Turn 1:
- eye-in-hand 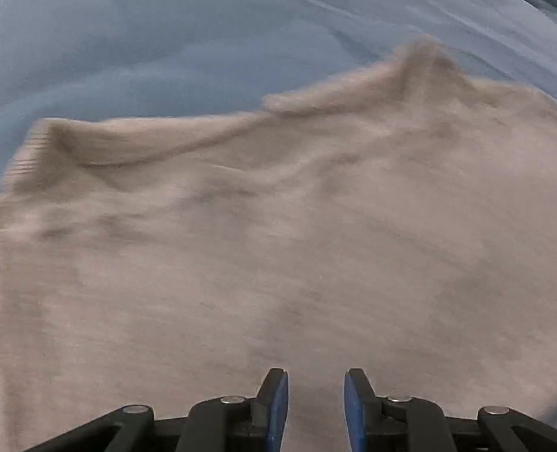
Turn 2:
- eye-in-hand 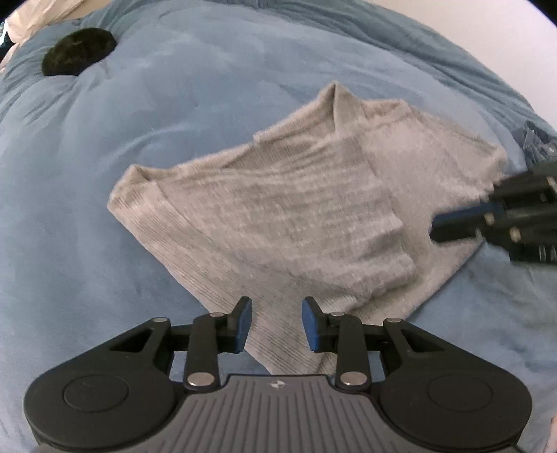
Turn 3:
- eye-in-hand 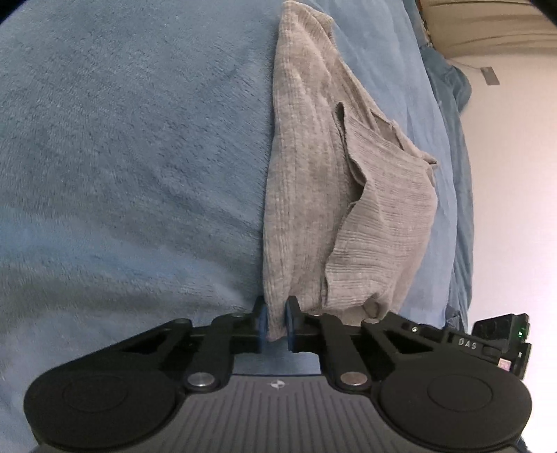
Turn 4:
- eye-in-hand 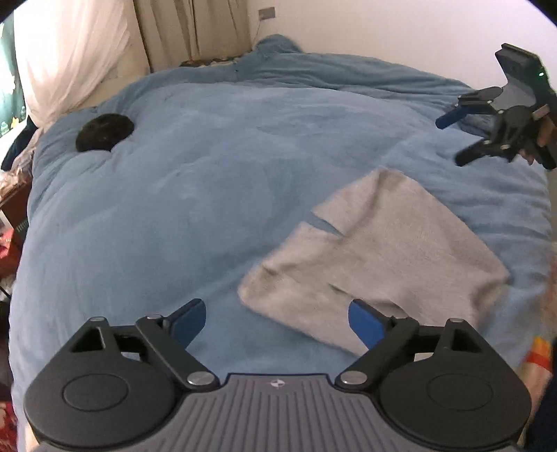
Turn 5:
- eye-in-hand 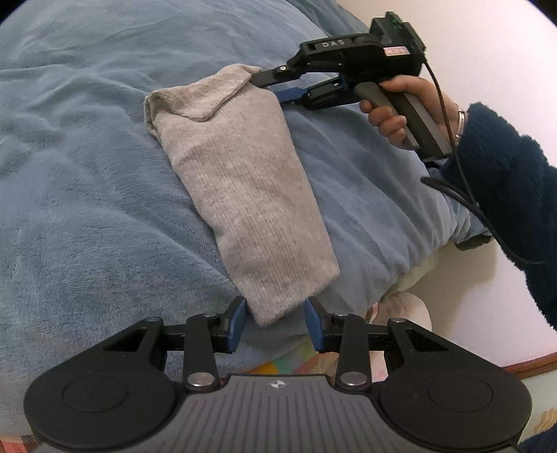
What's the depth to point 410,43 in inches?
7.1

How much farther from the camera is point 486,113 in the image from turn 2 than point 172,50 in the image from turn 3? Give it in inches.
11.5

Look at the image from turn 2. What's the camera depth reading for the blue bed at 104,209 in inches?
7.7

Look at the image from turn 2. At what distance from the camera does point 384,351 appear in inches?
3.3

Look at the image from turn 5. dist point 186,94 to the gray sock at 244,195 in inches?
4.4

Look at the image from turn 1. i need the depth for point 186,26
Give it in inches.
12.5

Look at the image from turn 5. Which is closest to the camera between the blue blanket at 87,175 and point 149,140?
blue blanket at 87,175

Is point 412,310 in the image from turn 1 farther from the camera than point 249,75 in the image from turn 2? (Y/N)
N

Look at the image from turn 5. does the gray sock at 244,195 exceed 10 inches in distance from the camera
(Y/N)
N

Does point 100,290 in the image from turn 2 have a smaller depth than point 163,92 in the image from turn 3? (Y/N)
N

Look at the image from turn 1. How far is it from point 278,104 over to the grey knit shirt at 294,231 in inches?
3.1

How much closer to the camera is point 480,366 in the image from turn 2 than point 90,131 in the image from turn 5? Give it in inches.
4.1

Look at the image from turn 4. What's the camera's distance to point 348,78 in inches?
34.6

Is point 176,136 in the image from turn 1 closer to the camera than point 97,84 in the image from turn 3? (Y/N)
N

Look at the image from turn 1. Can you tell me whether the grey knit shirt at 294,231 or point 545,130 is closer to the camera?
grey knit shirt at 294,231

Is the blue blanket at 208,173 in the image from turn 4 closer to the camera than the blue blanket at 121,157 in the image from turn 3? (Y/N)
N

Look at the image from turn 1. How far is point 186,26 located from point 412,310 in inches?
10.5

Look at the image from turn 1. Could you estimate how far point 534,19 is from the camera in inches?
14.9

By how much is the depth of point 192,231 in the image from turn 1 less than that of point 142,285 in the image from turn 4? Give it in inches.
2.2

